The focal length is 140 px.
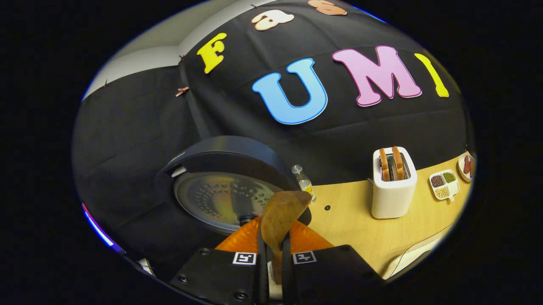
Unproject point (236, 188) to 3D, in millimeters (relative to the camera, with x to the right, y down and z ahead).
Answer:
(-45, 48, 164)

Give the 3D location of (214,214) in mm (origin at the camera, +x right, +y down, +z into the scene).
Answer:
(-110, 126, 215)

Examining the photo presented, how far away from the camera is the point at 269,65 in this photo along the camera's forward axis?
1.630 ft

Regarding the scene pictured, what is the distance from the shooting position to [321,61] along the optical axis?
415 millimetres

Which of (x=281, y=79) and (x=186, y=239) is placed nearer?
(x=281, y=79)

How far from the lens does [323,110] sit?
0.513 m

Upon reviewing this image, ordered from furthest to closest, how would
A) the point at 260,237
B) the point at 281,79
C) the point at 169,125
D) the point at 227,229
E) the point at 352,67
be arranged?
the point at 169,125, the point at 281,79, the point at 352,67, the point at 227,229, the point at 260,237

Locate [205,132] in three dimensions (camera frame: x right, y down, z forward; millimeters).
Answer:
(-383, -146, 702)

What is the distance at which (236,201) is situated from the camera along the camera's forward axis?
0.603 ft

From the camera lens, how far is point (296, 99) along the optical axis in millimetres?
528

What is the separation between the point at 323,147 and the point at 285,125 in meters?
0.202

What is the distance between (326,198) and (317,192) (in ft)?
0.187

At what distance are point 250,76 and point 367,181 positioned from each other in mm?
767

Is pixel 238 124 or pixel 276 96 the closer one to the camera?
pixel 276 96

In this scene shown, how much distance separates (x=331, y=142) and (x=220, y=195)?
1.703 feet

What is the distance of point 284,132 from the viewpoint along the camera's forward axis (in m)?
0.596

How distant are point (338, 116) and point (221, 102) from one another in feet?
1.860

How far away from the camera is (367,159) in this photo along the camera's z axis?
21.06 inches

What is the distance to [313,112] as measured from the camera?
52.3 cm

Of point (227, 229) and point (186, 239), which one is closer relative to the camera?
point (227, 229)

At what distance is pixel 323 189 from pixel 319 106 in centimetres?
41.1

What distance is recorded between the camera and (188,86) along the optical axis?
2.117 feet

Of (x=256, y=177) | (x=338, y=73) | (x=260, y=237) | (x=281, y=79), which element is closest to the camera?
(x=260, y=237)
